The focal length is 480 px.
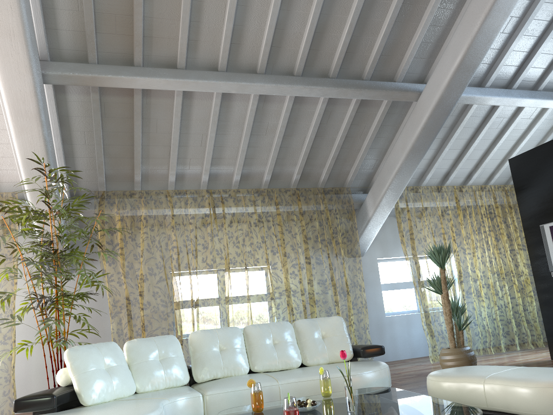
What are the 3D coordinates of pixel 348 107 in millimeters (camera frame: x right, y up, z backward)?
(895, 1237, -5948)

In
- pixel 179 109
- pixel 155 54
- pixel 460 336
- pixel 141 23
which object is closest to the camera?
pixel 141 23

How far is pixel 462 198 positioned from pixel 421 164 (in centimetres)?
731

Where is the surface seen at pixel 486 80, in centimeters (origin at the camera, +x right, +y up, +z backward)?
(266, 160, -605)

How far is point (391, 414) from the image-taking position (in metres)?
2.44

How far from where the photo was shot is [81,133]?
537 cm

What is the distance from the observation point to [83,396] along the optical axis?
3219 millimetres

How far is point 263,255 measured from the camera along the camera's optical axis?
12030mm

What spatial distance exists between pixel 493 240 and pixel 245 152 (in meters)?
14.1

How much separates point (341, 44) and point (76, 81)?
2.73m

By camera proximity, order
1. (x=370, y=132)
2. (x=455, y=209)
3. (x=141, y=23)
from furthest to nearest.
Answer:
(x=455, y=209), (x=370, y=132), (x=141, y=23)

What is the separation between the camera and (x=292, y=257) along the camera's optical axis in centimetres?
1211

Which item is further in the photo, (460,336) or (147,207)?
(147,207)

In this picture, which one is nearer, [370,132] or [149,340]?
[149,340]

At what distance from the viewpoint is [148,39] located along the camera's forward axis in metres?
4.69

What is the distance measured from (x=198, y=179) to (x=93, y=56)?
2.17 meters

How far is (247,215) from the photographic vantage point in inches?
442

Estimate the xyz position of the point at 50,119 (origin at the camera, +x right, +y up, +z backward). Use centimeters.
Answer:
(-239, 93, -507)

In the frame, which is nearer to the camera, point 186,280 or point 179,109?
point 179,109

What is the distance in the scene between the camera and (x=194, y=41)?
480 cm

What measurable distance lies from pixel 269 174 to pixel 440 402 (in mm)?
4272

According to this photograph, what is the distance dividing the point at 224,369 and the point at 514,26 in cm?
494

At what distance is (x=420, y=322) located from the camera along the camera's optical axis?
25.4ft
